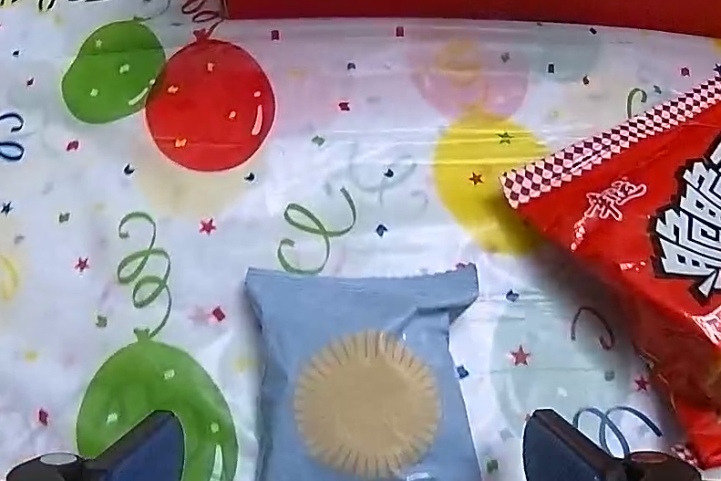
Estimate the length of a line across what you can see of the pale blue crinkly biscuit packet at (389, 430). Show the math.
True size ≈ 5.4 cm
Endpoints: (261, 435), (468, 427)
Size in pixels = √((468 − 261)² + (435 − 427)²) = 207 px
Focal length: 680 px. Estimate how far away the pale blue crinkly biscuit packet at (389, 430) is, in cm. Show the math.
Distance from the camera = focal length × true size / size in pixels = 680 × 5.4 / 207 = 17.7 cm
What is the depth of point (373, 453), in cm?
16.3
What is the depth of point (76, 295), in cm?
18.7
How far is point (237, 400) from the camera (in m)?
0.180
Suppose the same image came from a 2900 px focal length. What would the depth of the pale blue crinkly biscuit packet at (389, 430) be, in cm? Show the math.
Distance from the camera = focal length × true size / size in pixels = 2900 × 5.4 / 207 = 75.7 cm
